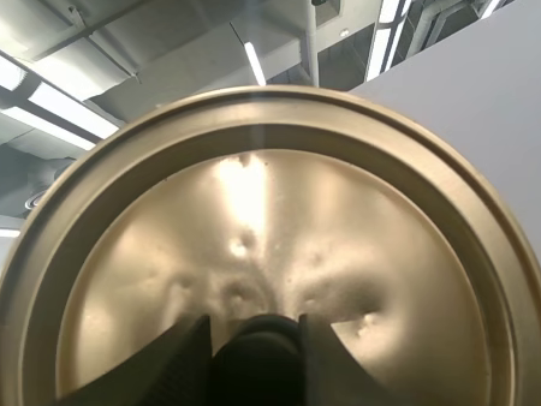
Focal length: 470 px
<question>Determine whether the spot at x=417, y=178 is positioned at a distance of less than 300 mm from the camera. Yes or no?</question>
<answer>Yes.</answer>
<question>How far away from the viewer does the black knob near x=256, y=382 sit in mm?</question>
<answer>117</answer>
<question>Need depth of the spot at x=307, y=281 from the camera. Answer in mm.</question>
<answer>144</answer>
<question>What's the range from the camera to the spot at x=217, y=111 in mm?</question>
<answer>152</answer>
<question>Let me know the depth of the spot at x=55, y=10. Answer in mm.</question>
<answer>1819</answer>
